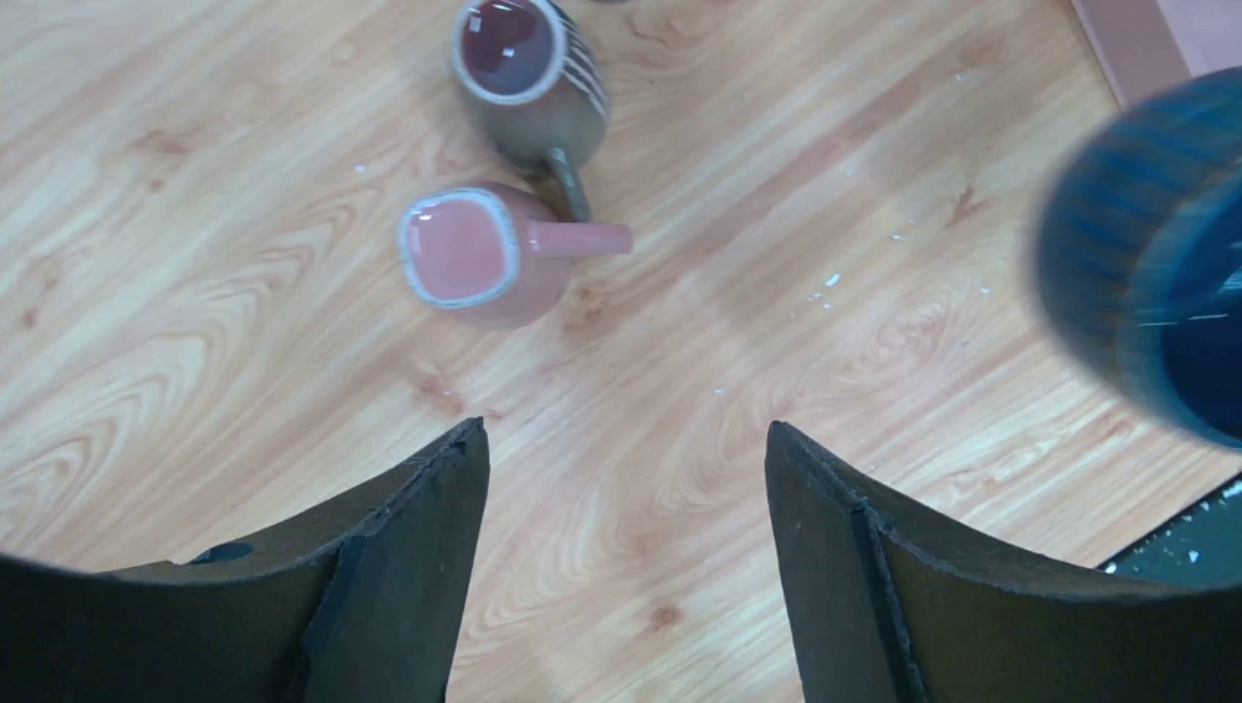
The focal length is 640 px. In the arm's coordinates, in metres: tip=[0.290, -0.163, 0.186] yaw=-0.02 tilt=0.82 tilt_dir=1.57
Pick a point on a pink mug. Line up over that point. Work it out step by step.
Pink mug: at (489, 249)
Going straight down, the gripper lands at: (635, 367)
Error right in the image: about -0.052 m
Error up in the image: about 0.050 m
Image right, in the arm's axes = (cos(yaw), sin(yaw)) = (cos(-0.02), sin(-0.02)) = (1.000, -0.020)
Image up, in the arm's axes = (-sin(yaw), cos(yaw)) = (0.020, 1.000)
Move = error right * image right + error up * image up = -0.052 * (1.000, -0.020) + 0.050 * (0.020, 1.000) = (-0.051, 0.051) m
New position = tip + move = (0.290, -0.163) + (-0.051, 0.051) = (0.239, -0.112) m
Length of the move = sqrt((-0.051)^2 + 0.051^2) = 0.072 m
Lined up to begin with (within 0.02 m)? 0.072 >= 0.02, so no
